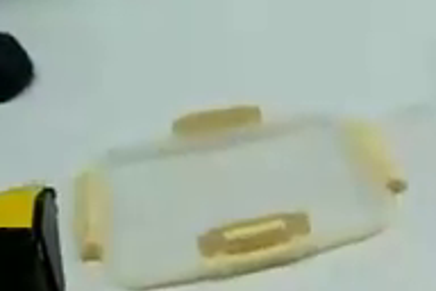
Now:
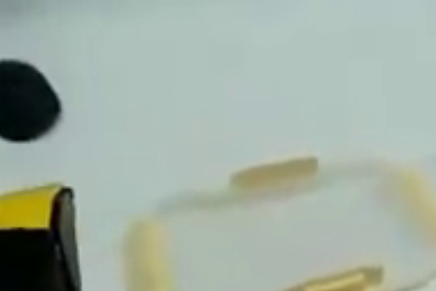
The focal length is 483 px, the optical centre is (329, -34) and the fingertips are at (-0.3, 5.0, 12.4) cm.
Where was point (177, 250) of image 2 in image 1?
[117, 197]
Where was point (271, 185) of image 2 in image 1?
[213, 134]
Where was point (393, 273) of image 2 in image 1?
[322, 222]
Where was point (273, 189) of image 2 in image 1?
[215, 139]
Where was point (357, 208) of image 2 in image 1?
[298, 158]
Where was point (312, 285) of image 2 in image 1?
[230, 229]
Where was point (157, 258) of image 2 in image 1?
[96, 203]
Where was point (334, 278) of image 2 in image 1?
[252, 223]
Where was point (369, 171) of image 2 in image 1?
[315, 122]
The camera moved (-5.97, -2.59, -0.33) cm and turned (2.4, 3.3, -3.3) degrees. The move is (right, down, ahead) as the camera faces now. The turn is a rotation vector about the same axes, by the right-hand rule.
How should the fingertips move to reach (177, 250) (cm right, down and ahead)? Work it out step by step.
Same point in image 1: (117, 197)
Lens distortion: too large to triangulate
Depth by eye ≈ 24.7 cm
Right of the camera ≈ -9.2 cm
Down from the camera ≈ 17.3 cm
From the fingertips = (right, down, depth) - fingertips = (-9.2, 17.3, 24.7) - (-0.3, 5.0, 12.4) = (-8.9, 12.3, 12.3) cm
Between the fingers? no
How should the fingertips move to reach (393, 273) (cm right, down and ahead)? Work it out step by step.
Same point in image 1: (322, 222)
Lens distortion: too large to triangulate
Depth by eye ≈ 25.0 cm
Right of the camera ≈ 3.9 cm
Down from the camera ≈ 18.8 cm
From the fingertips = (right, down, depth) - fingertips = (3.9, 18.8, 25.0) - (-0.3, 5.0, 12.4) = (4.2, 13.8, 12.6) cm
Between the fingers? no
